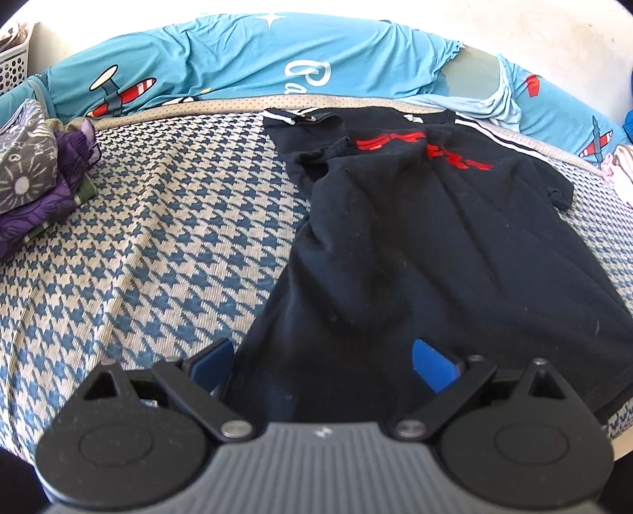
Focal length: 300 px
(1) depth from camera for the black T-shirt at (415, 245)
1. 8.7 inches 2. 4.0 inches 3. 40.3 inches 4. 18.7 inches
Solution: 1
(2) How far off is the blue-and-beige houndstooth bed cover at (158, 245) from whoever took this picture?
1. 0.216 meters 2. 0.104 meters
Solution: 1
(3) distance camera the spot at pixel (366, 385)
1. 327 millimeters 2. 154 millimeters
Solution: 2
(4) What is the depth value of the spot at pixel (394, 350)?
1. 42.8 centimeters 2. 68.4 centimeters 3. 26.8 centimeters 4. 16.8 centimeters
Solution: 4
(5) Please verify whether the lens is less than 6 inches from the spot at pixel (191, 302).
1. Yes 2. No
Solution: 2
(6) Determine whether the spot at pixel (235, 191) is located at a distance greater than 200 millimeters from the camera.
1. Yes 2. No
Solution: 1
